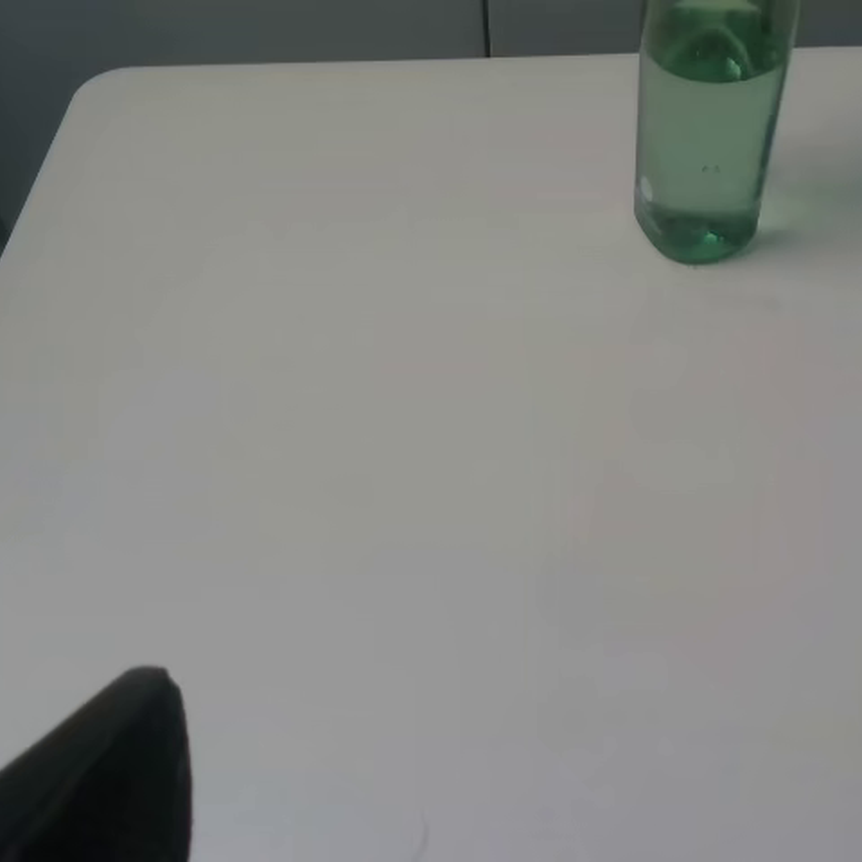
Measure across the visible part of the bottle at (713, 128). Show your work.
Actual size ~ 6.0 cm
Endpoints: (638, 120), (770, 135)
Size in pixels = sqrt((770 - 638)**2 + (135 - 120)**2) = 133 px
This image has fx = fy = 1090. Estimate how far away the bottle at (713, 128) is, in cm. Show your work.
Distance from the camera = focal length * actual size / size in pixels = 1090 * 6.0 / 133 = 49.2 cm
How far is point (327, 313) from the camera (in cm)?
53.3
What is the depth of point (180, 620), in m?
0.430
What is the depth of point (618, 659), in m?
0.412
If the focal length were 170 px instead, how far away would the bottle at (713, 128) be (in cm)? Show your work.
Distance from the camera = focal length * actual size / size in pixels = 170 * 6.0 / 133 = 7.7 cm
